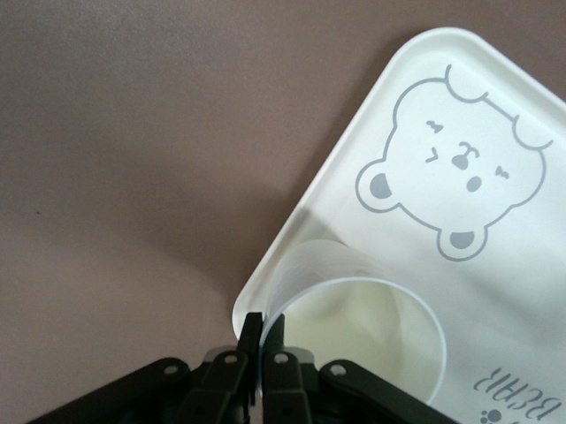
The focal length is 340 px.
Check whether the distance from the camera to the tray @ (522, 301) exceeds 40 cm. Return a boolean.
False
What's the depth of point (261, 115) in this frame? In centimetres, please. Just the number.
19.4
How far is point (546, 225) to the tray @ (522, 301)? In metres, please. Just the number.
0.052
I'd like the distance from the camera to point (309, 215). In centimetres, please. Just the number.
20.5
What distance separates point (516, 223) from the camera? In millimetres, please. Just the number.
210
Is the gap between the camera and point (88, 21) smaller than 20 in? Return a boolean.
True
